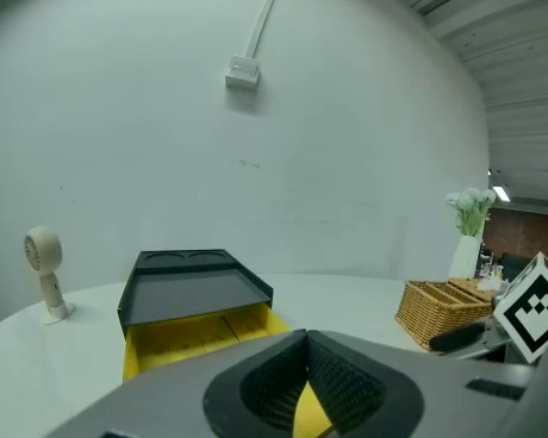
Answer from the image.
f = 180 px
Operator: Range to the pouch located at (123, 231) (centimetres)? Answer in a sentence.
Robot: I'd need a view that shows the pouch, and this one doesn't.
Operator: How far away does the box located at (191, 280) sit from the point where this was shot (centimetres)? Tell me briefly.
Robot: Estimated at 31.1 centimeters.
